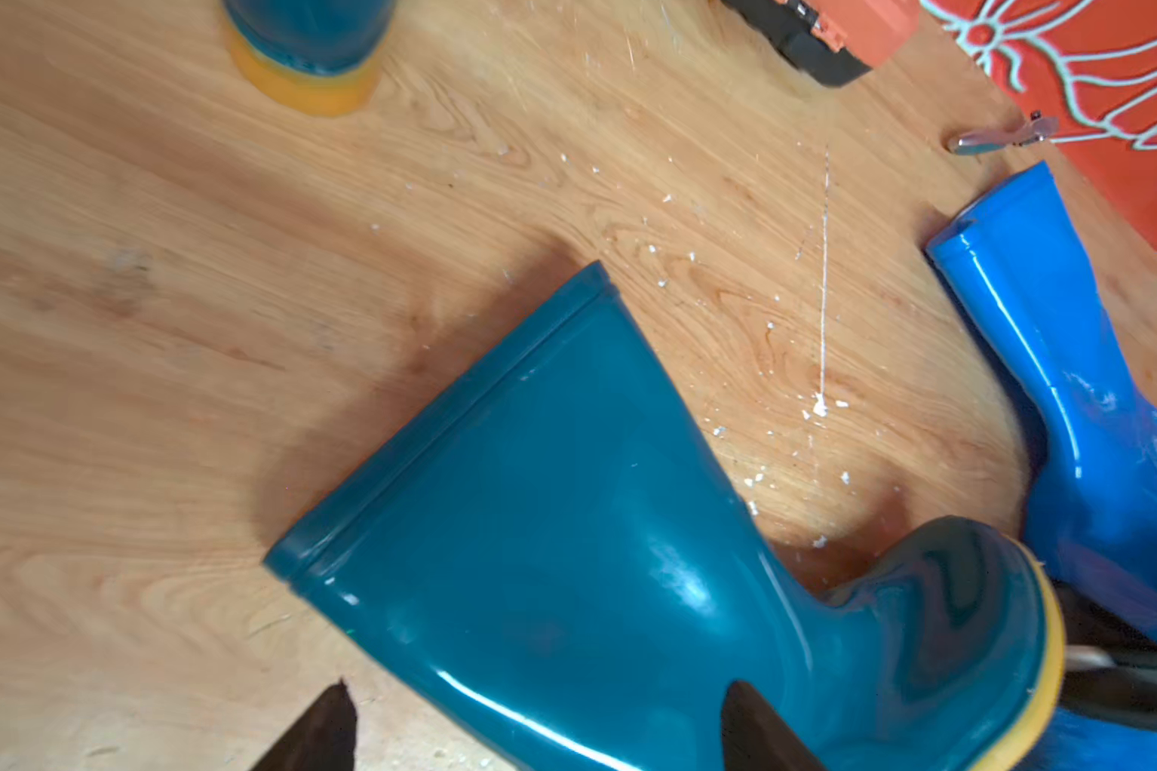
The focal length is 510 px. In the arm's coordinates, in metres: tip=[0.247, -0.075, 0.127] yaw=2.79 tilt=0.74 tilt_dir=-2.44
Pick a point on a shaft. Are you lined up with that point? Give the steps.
Shaft: at (585, 532)
Going straight down, the gripper lands at: (428, 616)
Error right in the image ≈ 0.058 m
Error up in the image ≈ 0.025 m
Image right, in the arm's axes = (cos(yaw), sin(yaw)) = (cos(2.79), sin(2.79)) = (-0.939, 0.344)
Image up, in the arm's axes = (-sin(yaw), cos(yaw)) = (-0.344, -0.939)
Move = error right × image right + error up × image up = 0.058 × (-0.939, 0.344) + 0.025 × (-0.344, -0.939) = (-0.063, -0.004) m
Target = tip + move = (0.247, -0.075) + (-0.063, -0.004) = (0.184, -0.079) m
Length of the move = √((-0.063)² + (-0.004)²) = 0.063 m
Lined up (within 0.02 m)? 0.063 ≥ 0.02, so no
